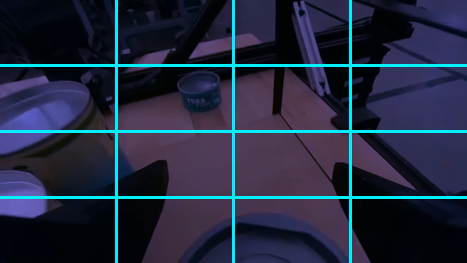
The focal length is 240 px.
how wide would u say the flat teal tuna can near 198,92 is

approximately 5.8 centimetres

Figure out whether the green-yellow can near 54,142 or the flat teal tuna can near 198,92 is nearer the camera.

the green-yellow can

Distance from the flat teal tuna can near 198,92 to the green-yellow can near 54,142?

approximately 23.2 centimetres

